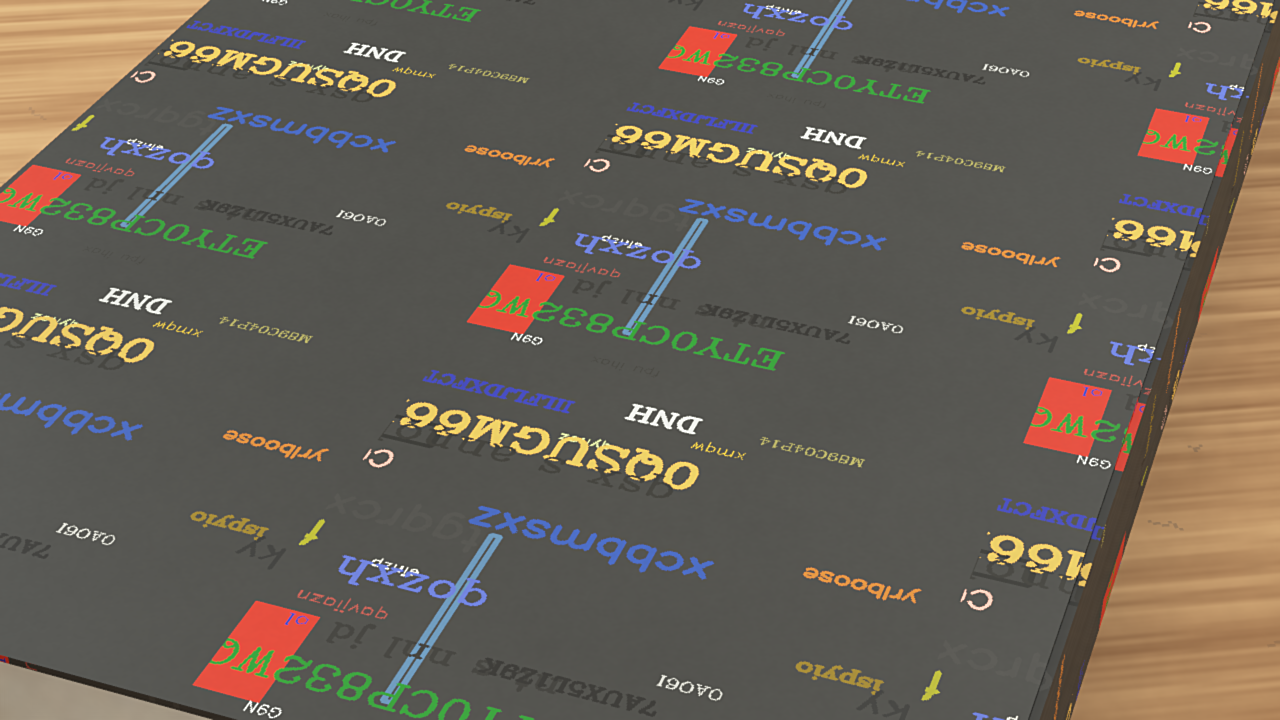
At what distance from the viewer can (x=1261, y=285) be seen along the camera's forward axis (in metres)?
0.371

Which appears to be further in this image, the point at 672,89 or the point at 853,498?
the point at 672,89

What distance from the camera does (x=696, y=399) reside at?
0.302 meters

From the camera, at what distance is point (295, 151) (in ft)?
1.147

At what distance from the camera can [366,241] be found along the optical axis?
0.330m

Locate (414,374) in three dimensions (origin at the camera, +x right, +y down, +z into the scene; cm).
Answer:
(-2.8, 0.2, 30.5)

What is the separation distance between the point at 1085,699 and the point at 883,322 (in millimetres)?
54

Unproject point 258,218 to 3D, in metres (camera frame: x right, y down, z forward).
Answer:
(-0.052, -0.019, 0.335)

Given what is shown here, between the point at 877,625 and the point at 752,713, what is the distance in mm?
20

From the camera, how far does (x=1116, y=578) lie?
1.033 feet

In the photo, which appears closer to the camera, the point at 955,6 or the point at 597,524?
the point at 597,524

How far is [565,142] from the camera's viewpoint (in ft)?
1.156

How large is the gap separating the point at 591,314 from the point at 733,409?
27mm

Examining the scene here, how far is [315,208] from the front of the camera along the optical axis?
33.7 cm

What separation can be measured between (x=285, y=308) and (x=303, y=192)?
0.029 meters

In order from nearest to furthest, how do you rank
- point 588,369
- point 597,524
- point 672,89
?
point 597,524 < point 588,369 < point 672,89

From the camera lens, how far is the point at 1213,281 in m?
0.371

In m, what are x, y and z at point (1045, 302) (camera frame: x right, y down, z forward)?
(0.053, -0.007, 0.320)

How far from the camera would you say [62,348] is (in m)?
0.309

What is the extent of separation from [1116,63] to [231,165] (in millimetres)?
133

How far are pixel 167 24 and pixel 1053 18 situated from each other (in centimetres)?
15.7

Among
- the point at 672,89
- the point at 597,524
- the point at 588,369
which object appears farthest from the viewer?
the point at 672,89
